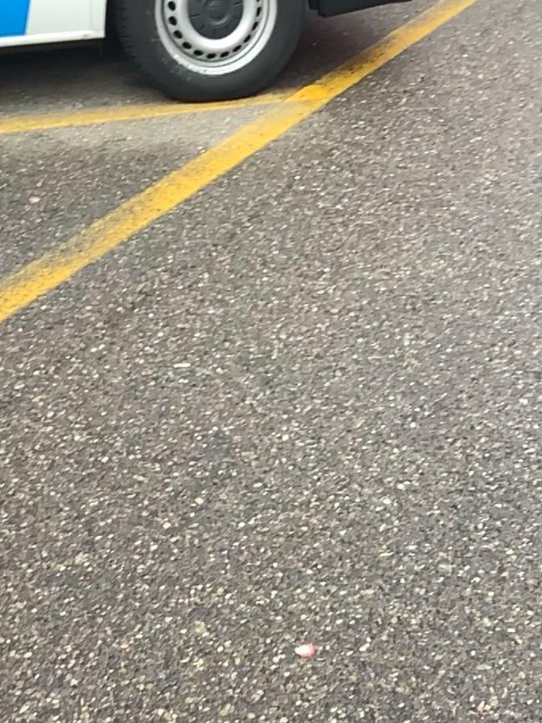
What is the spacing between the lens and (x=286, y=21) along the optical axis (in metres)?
4.88

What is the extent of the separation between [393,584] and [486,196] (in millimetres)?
1944

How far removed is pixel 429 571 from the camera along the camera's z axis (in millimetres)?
2420

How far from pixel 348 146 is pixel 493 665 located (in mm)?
2586

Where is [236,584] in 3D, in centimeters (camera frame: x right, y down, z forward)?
(-6, 40, 239)

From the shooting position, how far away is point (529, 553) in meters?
2.47

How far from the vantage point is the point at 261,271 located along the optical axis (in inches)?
143

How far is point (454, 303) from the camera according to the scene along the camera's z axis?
135 inches

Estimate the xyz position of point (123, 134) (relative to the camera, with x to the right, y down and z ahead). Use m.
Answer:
(-0.50, -0.77, 4.60)

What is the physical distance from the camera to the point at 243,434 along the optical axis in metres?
2.87

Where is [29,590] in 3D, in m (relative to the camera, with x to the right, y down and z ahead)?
(-0.44, 0.41, 2.37)

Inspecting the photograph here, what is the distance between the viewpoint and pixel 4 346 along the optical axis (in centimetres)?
325

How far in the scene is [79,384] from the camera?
3079 mm

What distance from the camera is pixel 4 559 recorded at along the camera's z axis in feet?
8.07
